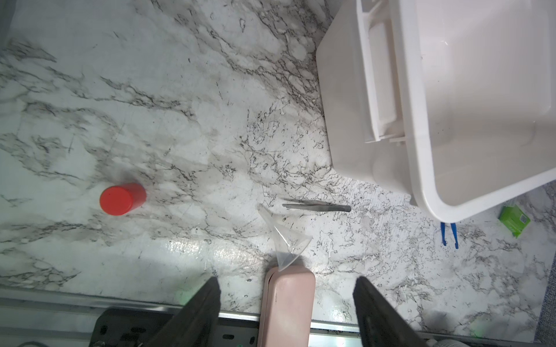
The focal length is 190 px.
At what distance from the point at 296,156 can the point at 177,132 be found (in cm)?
16.4

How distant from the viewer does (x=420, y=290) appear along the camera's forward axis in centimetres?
38.2

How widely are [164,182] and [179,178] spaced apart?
0.017 metres

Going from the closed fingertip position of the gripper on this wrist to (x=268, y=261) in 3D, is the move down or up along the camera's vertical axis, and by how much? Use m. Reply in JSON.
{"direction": "down", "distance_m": 0.066}

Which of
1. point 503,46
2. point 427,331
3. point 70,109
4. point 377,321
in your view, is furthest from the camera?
point 427,331

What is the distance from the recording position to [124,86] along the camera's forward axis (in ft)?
0.743

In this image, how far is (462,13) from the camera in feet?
0.988

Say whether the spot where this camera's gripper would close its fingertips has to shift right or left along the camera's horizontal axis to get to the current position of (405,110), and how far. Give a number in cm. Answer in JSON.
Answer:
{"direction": "right", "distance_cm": 8.6}

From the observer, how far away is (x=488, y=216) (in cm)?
42.9

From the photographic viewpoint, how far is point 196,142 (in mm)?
252

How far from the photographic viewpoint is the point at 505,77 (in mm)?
305

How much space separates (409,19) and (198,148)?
0.240 meters

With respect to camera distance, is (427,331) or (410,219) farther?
(427,331)

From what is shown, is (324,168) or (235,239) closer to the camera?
(235,239)

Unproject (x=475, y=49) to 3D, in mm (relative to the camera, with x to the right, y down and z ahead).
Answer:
(321, -205, 328)

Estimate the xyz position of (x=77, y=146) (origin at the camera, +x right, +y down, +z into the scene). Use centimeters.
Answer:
(-23.4, -3.4, 21.8)

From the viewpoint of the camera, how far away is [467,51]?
13.32 inches

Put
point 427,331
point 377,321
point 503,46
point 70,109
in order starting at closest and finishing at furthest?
1. point 377,321
2. point 70,109
3. point 503,46
4. point 427,331

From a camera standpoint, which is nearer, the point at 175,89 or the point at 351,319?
the point at 175,89

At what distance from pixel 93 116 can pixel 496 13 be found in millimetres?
570

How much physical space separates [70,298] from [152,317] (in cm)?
9.0

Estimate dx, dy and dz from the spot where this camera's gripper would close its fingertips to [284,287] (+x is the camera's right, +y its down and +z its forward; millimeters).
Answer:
(-2, 86, 166)

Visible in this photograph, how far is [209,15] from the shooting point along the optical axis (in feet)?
0.814

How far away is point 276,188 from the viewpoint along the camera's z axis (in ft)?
0.941

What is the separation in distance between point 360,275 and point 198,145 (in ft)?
1.065

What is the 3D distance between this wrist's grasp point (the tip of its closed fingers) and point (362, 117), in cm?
12.6

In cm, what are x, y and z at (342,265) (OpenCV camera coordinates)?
(9.4, 13.6, 32.7)
